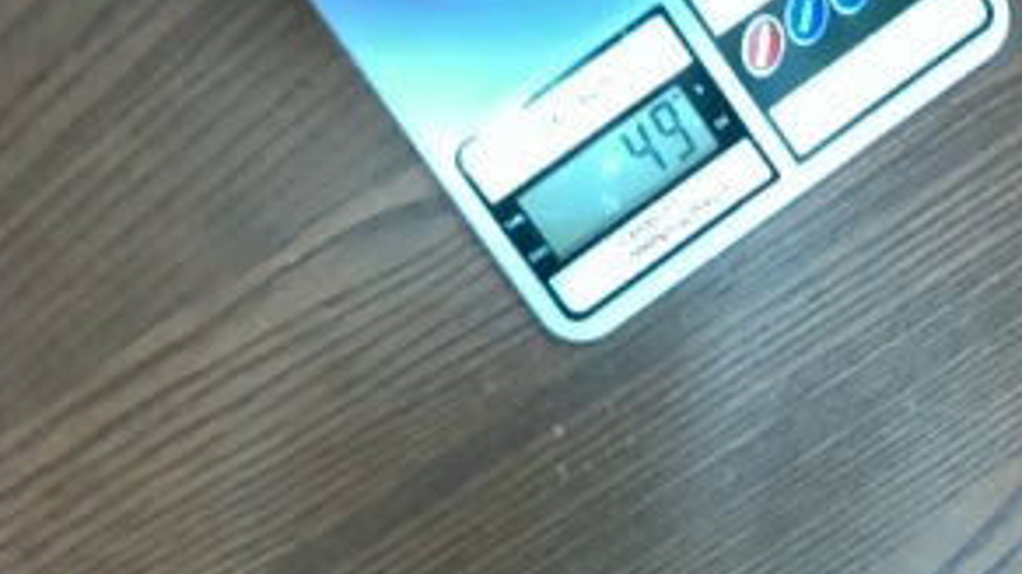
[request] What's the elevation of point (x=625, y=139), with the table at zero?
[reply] Around 1.8 cm.
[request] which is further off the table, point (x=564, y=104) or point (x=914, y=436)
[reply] Point (x=564, y=104).
